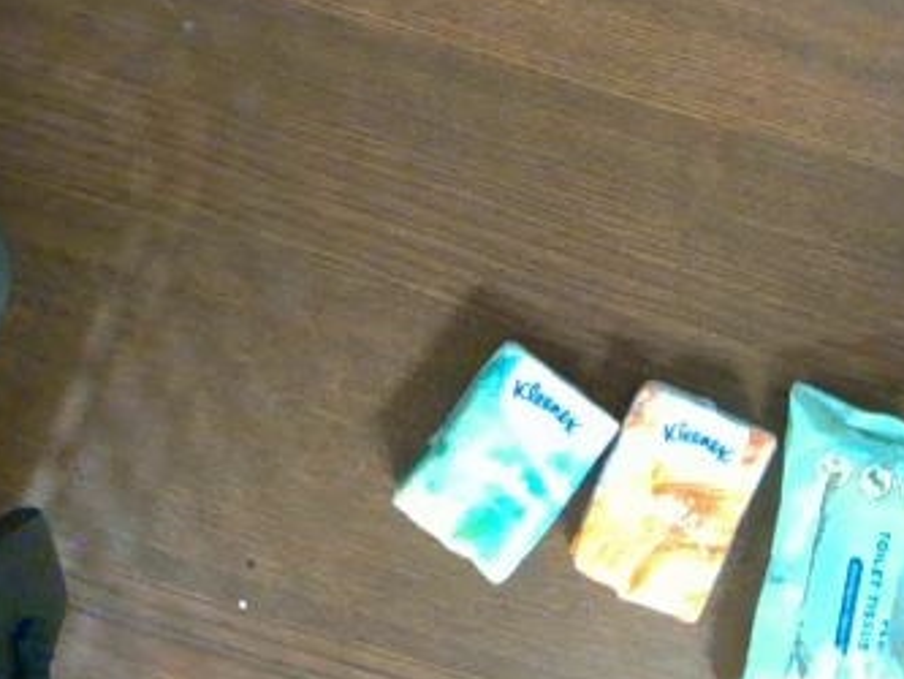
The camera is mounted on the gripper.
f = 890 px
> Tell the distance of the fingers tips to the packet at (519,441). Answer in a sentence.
Distance is 23.6 centimetres.
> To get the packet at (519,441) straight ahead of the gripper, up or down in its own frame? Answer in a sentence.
You'd move down.
